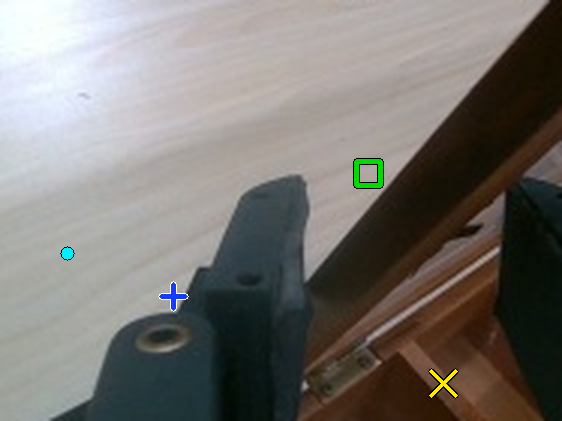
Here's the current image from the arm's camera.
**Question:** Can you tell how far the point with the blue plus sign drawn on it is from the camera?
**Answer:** 26.2 cm

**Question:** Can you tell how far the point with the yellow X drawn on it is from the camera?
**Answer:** 19.9 cm

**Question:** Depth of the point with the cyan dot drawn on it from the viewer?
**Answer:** 26.5 cm

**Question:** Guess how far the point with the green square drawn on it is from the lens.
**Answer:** 33.4 cm

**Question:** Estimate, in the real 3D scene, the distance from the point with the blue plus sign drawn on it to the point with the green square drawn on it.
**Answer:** 12.5 cm

